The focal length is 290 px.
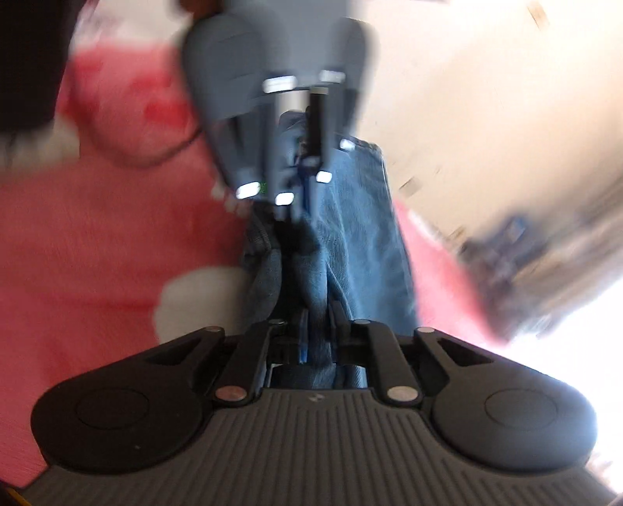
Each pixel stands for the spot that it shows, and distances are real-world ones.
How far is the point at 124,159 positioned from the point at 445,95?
48.62 inches

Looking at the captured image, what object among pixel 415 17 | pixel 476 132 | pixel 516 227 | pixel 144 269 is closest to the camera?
pixel 144 269

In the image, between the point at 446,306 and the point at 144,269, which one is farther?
the point at 446,306

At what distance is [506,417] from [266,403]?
0.170 feet

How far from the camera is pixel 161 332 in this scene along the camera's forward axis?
15.0 cm

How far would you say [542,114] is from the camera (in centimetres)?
105.7

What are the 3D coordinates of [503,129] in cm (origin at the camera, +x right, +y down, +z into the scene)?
(92.1, -56.3, 114.5)

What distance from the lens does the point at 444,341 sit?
0.08 meters

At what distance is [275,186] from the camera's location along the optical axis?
0.476 feet

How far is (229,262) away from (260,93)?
138mm

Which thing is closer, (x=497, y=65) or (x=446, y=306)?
(x=446, y=306)

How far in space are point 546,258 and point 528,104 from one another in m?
0.94

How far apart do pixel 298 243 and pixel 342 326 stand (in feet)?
0.20

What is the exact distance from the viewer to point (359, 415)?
51 mm

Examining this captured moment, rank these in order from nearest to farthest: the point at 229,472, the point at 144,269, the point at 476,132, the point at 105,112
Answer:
the point at 229,472, the point at 144,269, the point at 105,112, the point at 476,132

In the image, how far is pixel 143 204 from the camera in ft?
0.63

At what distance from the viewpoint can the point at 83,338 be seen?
0.12 meters

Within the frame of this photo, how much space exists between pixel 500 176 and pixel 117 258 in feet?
5.57

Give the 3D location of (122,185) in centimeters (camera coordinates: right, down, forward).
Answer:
(-15.0, -4.5, 18.7)

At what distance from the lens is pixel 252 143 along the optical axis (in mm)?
123

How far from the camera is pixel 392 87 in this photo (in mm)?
1028

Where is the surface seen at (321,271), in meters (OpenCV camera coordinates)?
(0.002, 0.013, 0.142)

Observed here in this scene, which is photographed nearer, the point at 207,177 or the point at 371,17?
the point at 207,177
